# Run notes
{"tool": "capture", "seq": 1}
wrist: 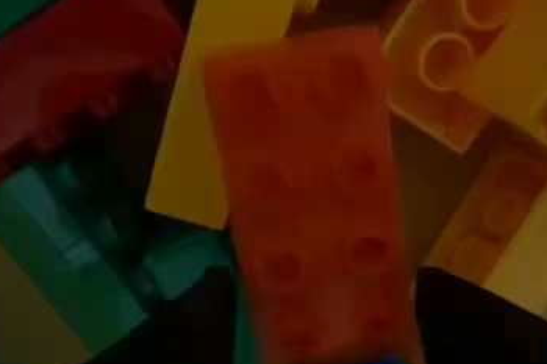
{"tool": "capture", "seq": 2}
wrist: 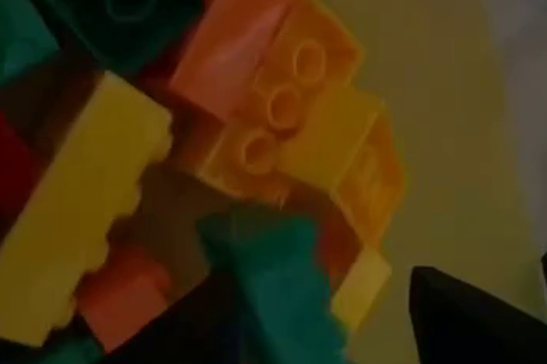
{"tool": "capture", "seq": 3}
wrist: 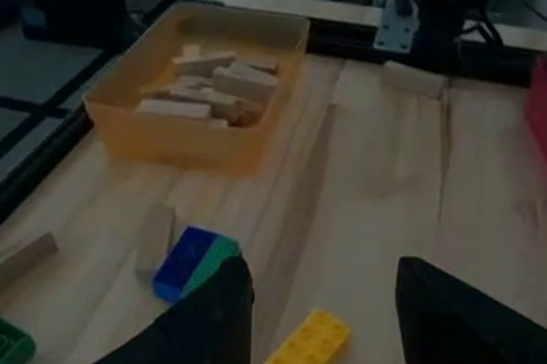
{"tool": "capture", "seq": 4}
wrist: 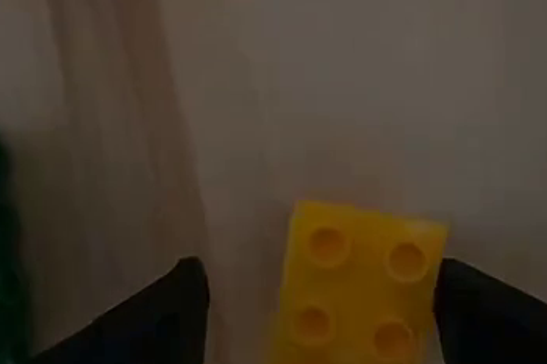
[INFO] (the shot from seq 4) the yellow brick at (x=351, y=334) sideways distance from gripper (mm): 4 right
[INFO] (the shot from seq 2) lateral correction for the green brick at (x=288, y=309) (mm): 9 left
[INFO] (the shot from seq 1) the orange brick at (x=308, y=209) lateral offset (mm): 5 left
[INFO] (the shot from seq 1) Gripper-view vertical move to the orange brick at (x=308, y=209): up
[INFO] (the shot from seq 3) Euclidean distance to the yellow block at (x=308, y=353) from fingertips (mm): 261
